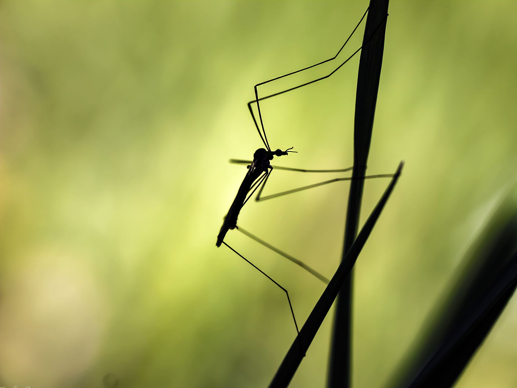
Give me the width of the crane fly seen at (265, 170), please. Tell me briefly.
Somewhere near 2.3 cm.
